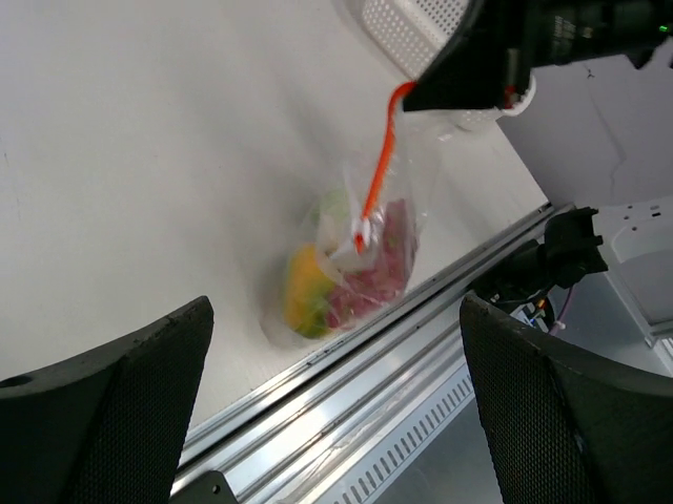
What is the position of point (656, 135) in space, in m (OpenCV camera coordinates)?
(0.552, -0.208, 0.709)

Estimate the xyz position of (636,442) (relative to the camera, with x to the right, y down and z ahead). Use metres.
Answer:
(0.046, 0.029, 0.062)

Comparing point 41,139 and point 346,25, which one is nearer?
point 41,139

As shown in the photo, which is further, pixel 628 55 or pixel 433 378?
pixel 433 378

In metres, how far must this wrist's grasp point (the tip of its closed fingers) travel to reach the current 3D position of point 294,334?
0.301

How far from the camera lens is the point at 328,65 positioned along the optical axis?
639 millimetres

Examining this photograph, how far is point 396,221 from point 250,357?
0.197m

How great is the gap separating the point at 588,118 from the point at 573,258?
384 mm

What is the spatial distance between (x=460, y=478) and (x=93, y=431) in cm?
48.1

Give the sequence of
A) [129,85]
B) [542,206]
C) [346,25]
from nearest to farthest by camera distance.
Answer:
[129,85] → [346,25] → [542,206]

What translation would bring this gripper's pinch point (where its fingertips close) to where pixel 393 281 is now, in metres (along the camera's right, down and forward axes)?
(0.049, 0.006, 0.215)

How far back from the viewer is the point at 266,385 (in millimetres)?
403

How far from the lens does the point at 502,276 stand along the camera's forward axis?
60.8 cm

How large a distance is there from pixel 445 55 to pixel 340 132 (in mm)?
261

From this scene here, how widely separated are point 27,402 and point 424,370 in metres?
0.476

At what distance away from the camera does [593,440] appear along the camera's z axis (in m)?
0.073

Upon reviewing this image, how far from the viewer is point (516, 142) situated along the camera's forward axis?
0.882 meters

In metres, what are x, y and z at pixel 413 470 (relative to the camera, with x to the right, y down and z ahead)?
(0.079, 0.233, 0.440)

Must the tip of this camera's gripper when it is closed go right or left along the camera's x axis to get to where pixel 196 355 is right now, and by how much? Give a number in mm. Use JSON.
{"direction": "left", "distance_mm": 44}

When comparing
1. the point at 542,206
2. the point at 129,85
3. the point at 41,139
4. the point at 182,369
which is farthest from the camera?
the point at 542,206

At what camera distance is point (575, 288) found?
72.7 centimetres

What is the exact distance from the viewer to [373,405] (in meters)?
0.448

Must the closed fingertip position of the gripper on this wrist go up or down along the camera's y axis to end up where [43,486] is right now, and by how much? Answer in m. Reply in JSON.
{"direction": "down", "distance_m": 0.021}

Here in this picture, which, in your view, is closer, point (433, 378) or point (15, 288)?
point (15, 288)

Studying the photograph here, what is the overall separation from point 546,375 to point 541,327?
61.1 cm

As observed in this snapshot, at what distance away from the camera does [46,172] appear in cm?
38.3

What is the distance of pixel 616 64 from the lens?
2.341 feet
